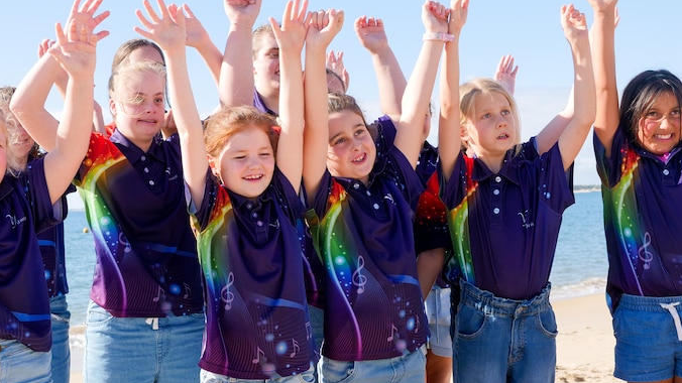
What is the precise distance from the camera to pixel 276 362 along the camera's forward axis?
3177 mm

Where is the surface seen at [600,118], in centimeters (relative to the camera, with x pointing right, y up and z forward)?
(140, 39, 417)

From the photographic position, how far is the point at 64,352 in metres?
4.16

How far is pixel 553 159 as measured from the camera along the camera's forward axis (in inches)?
157

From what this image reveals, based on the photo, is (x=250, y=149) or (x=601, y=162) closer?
(x=250, y=149)

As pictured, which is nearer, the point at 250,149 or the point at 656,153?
the point at 250,149

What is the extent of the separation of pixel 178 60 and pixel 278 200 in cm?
76

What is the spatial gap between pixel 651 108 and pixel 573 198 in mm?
641

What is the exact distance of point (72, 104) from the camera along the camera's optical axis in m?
3.22

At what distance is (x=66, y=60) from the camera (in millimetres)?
3187

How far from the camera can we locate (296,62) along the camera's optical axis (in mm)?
3396

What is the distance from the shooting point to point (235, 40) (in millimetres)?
4014

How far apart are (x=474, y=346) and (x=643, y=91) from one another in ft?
5.48

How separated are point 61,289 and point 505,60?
327 centimetres

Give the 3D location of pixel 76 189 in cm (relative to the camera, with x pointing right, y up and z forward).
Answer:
(-139, 1, 393)

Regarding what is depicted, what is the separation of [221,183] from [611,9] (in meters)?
2.23

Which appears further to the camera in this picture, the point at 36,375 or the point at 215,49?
the point at 215,49

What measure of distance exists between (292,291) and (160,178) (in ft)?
3.01

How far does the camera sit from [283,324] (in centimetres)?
324

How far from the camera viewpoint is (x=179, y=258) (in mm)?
3663

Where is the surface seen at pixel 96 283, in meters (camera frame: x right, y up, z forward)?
(-1.17, -0.44, 3.56)
